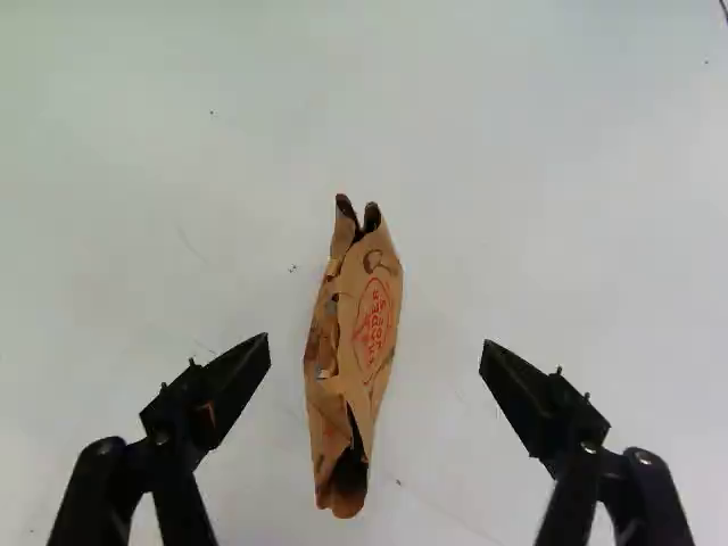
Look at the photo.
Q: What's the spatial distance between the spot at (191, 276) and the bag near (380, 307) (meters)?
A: ~0.489 m
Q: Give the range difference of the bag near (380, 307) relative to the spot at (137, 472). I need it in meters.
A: ~0.399 m
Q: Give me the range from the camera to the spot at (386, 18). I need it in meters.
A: ~0.797 m
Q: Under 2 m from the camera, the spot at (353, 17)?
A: yes
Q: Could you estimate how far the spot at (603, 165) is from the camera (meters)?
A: ~0.753 m
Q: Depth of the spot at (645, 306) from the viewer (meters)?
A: ~0.698 m
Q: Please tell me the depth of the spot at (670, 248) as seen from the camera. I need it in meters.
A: ~0.725 m
